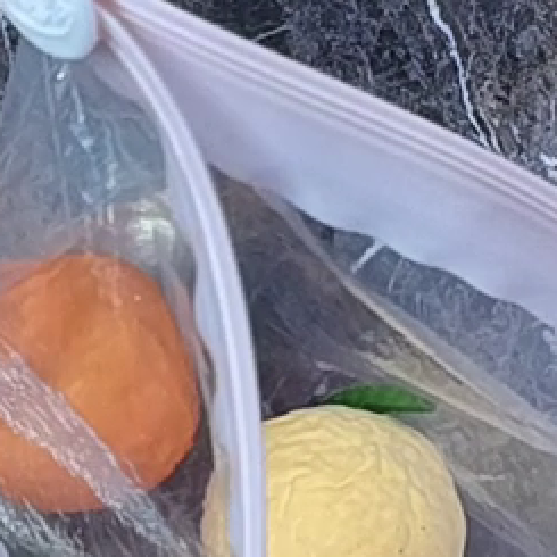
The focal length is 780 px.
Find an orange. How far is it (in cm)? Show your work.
Location: (87, 319)
Opposite edges: (55, 259), (78, 511)
Size in the image = sqrt((78 - 55)**2 + (511 - 259)**2) = 253 px
Real size ~ 7.2 cm
Depth = focal length * real size / size in the image = 780 * 7.2 / 253 = 22.2 cm
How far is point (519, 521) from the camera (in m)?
0.393
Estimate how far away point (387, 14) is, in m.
0.493
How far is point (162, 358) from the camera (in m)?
0.209
